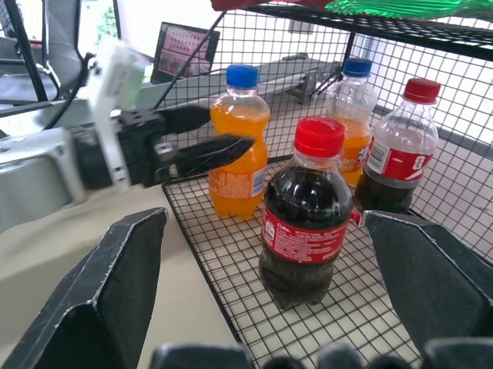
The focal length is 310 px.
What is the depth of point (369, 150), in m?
0.319
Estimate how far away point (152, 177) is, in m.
0.244
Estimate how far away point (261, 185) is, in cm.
32.4
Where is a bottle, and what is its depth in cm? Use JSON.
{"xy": [306, 197], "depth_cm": 20.5}
